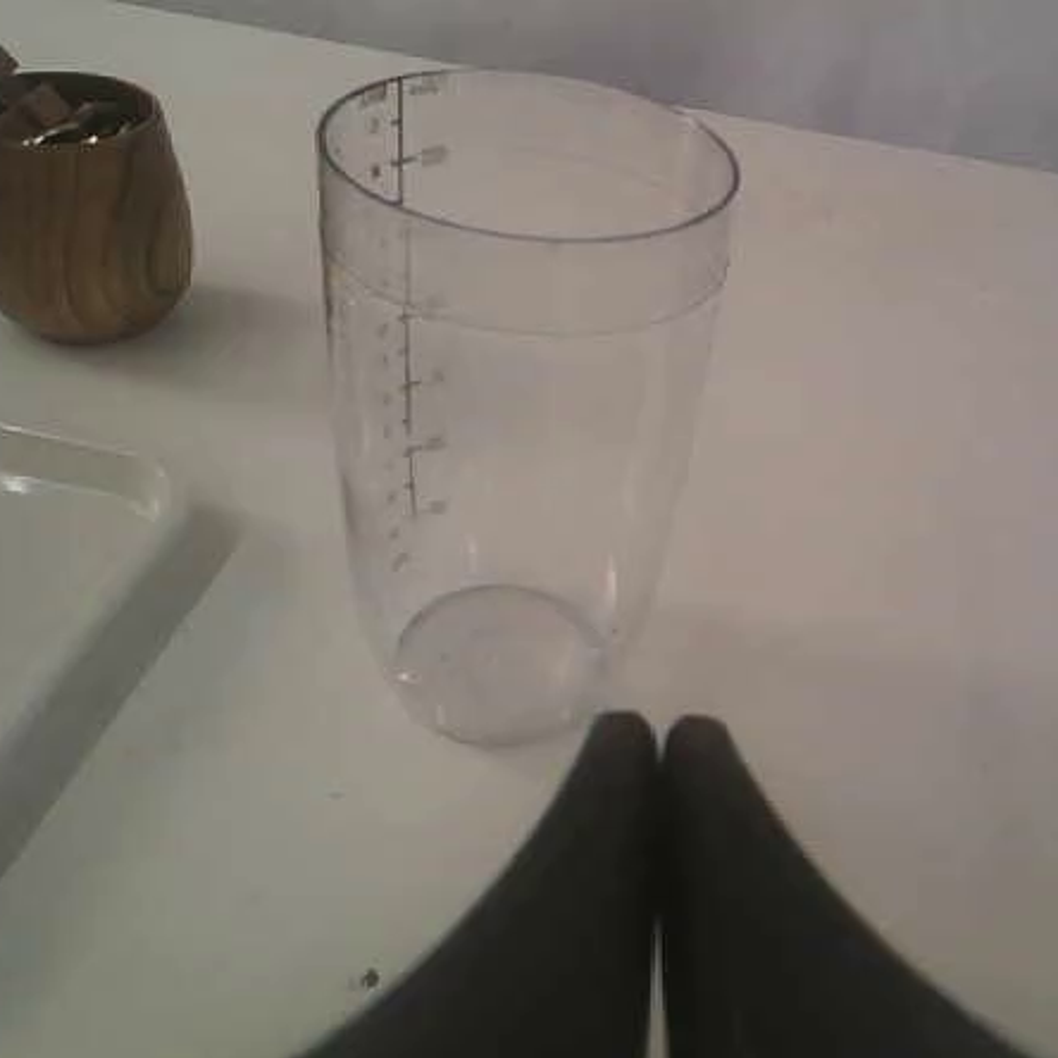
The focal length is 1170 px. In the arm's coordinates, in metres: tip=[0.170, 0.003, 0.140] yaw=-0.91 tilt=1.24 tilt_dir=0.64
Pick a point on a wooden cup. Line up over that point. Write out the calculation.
Wooden cup: at (67, 206)
Going straight down, the gripper lands: below the picture
Error right in the picture: about -0.183 m
Error up in the picture: about 0.294 m
Picture right, in the arm's axes = (cos(yaw), sin(yaw)) = (cos(-0.91), sin(-0.91)) = (0.614, -0.790)
Picture up, in the arm's axes = (-sin(yaw), cos(yaw)) = (0.790, 0.614)
Move = error right * picture right + error up * picture up = -0.183 * (0.614, -0.790) + 0.294 * (0.790, 0.614) = (0.120, 0.325) m
Target = tip + move = (0.170, 0.003) + (0.120, 0.325) = (0.290, 0.328) m
Distance to move = sqrt(0.120^2 + 0.325^2) = 0.346 m
Lined up before moving (within 0.02 m)? 0.346 >= 0.02, so no
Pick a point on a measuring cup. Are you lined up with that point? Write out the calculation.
Measuring cup: at (515, 394)
Going straight down, the gripper lands: below the picture
Error right in the picture: about -0.025 m
Error up in the picture: about 0.124 m
Picture right, in the arm's axes = (cos(yaw), sin(yaw)) = (cos(-0.91), sin(-0.91)) = (0.614, -0.790)
Picture up, in the arm's axes = (-sin(yaw), cos(yaw)) = (0.790, 0.614)
Move = error right * picture right + error up * picture up = -0.025 * (0.614, -0.790) + 0.124 * (0.790, 0.614) = (0.083, 0.096) m
Target = tip + move = (0.170, 0.003) + (0.083, 0.096) = (0.253, 0.099) m
Distance to move = sqrt(0.083^2 + 0.096^2) = 0.127 m
Lined up (within 0.02 m)? 0.127 >= 0.02, so no
